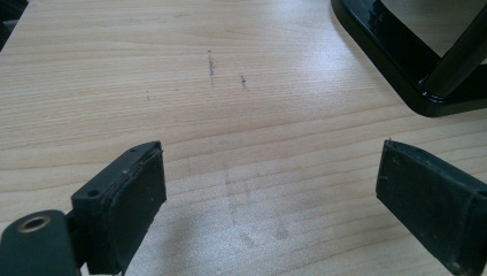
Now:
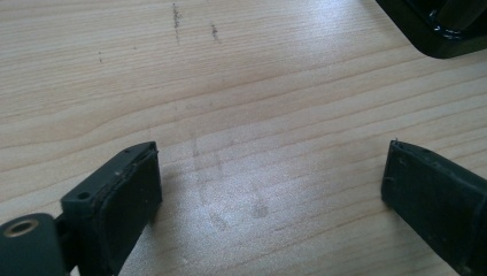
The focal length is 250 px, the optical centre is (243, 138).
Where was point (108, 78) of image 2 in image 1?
[154, 113]
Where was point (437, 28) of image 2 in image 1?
[424, 93]
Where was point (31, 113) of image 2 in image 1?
[89, 137]
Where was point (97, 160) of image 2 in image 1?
hidden
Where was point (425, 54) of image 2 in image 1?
[416, 113]
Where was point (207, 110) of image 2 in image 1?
[237, 146]
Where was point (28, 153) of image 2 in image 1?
[85, 171]
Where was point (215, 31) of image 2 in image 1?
[244, 81]
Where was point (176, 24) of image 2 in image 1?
[211, 73]
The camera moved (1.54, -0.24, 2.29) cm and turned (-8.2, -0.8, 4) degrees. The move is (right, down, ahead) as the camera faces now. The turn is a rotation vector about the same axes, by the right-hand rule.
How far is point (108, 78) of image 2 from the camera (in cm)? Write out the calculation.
Same point in image 1: (154, 113)
Lens distortion: small
Corrected for the turn = (154, 113) rotated by (8.2, 0.8, -4) degrees = (153, 83)
Parallax in x = 153 − 108 = 45 px
Pixels from centre = 153 − 243 = -90 px
Depth = (focal length × move right − pixels from centre × move ahead) / parallax = (250 × 1.54 − (-90) × 2.29) / 45 = (385 − (-206.1)) / 45 = 591.1 / 45 = 13.1 cm
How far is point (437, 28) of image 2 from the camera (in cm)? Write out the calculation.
Same point in image 1: (424, 93)
Lens distortion: small
Corrected for the turn = (424, 93) rotated by (8.2, 0.8, -4) degrees = (432, 41)
Parallax in y = 41 − 28 = 13 px
Pixels from centre = 41 − 138 = -97 px
Depth = (focal length × move down − pixels from centre × move ahead) / parallax = (250 × (-0.24) − (-97) × 2.29) / 13 = (-60 − (-222.13)) / 13 = 162.13 / 13 = 12.5 cm
